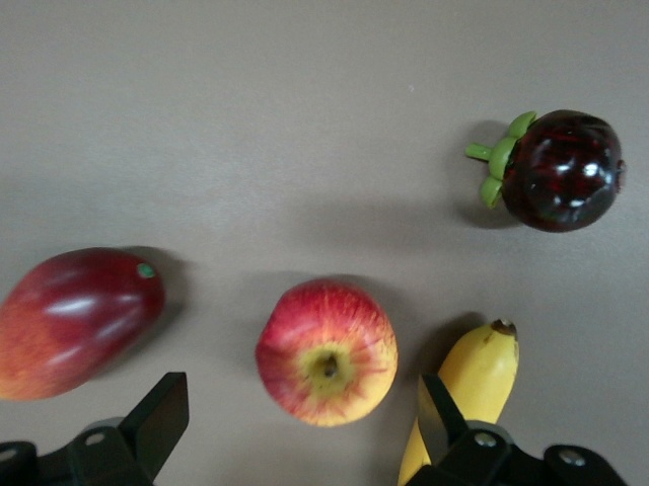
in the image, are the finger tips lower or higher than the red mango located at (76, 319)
The finger tips are lower in the image.
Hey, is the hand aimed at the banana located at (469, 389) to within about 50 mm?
no
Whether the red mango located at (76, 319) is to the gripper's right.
no
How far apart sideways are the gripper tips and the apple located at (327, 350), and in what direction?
10 mm right or so.
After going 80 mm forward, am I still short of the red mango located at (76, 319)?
no
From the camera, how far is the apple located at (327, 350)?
Around 189 mm.
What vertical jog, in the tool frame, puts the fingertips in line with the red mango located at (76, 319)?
The gripper should go 23 mm up.
